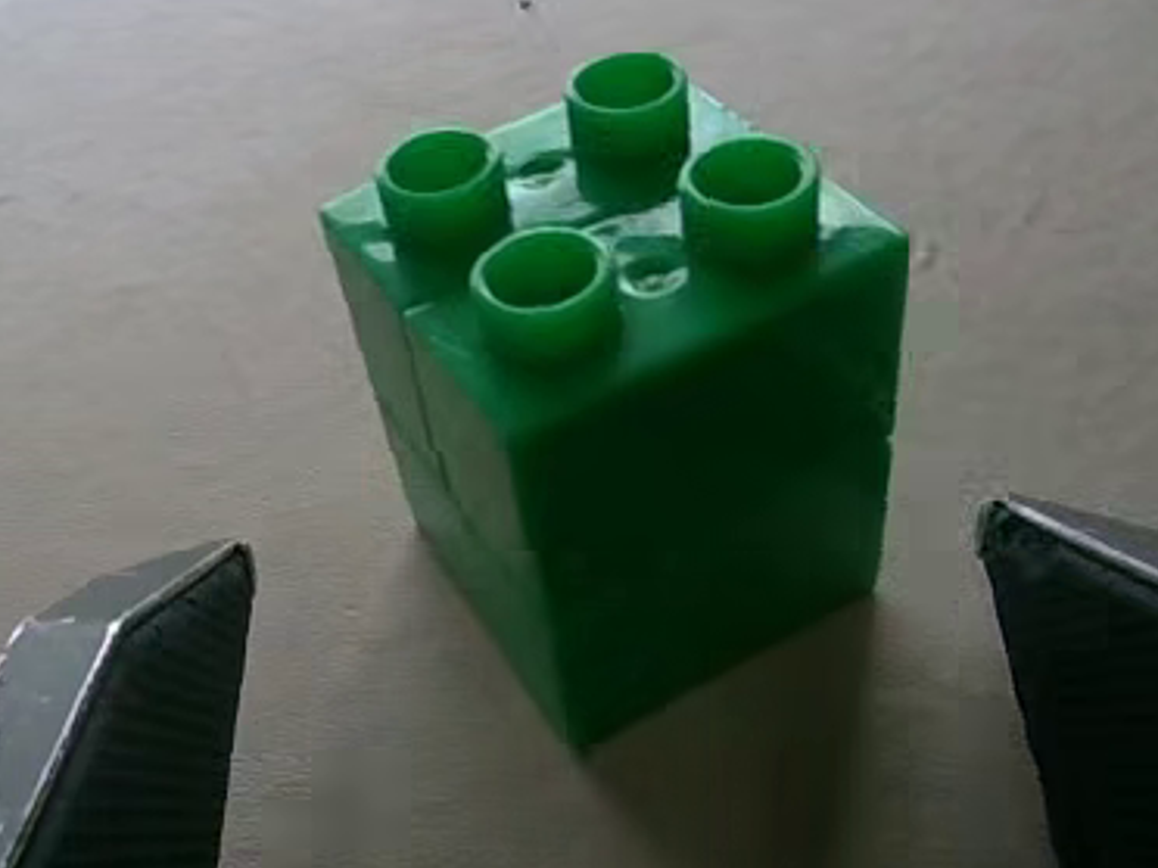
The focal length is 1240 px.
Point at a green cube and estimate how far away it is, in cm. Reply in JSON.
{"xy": [624, 406], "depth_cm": 7.9}
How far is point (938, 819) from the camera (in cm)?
9.2
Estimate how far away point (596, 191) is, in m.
0.092
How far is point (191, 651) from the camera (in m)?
0.091
